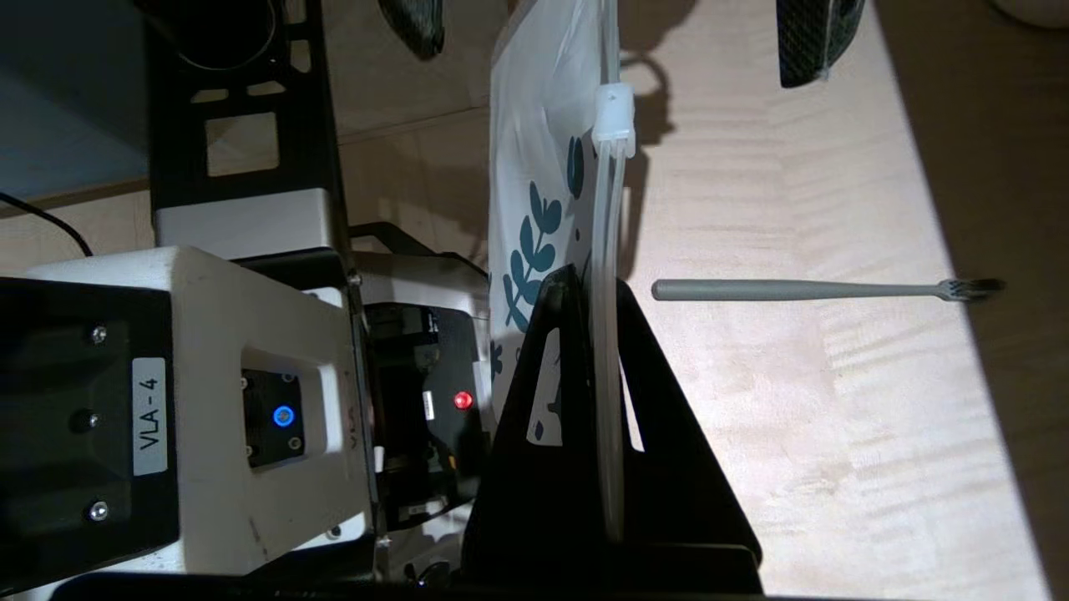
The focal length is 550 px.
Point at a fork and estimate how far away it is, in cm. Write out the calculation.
Location: (802, 290)
Edges: (651, 290), (1000, 290)
Size in the image = 1000 - 651 = 349 px
Actual size ~ 17.8 cm
Distance = focal length * actual size / size in the image = 550 * 17.8 / 349 = 28.1 cm
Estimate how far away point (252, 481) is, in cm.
24.7
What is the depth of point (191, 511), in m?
0.196
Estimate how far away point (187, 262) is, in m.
0.219
